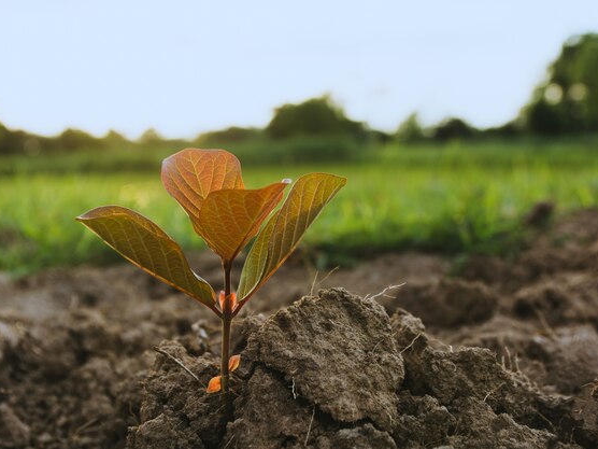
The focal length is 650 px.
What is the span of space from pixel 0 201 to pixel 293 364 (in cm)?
530

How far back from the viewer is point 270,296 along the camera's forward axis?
114 inches

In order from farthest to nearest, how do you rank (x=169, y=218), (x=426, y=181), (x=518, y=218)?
(x=426, y=181)
(x=169, y=218)
(x=518, y=218)

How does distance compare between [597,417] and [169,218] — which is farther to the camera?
[169,218]

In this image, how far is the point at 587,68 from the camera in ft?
71.7

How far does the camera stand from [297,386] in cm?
127

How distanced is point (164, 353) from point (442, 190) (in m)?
4.11

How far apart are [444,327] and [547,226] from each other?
1904 millimetres

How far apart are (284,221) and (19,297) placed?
106 inches

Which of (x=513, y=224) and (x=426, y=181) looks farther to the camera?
(x=426, y=181)

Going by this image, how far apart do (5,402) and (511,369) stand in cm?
161

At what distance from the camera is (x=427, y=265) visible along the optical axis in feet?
12.0

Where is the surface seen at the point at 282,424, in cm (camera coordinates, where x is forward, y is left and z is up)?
(125, 3, -39)

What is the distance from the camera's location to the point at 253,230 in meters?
1.23

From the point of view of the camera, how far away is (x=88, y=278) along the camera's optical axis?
146 inches

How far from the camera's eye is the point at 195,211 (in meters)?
1.27

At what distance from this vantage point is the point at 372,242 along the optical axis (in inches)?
157

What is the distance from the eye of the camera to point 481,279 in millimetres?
3423

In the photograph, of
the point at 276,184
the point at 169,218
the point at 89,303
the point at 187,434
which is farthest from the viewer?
the point at 169,218

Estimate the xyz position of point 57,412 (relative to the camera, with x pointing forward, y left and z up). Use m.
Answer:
(2.08, 0.78, -0.61)

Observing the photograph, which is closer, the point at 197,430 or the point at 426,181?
the point at 197,430

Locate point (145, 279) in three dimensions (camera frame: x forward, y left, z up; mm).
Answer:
(3761, 894, -320)

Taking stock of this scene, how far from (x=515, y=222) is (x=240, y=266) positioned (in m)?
1.71
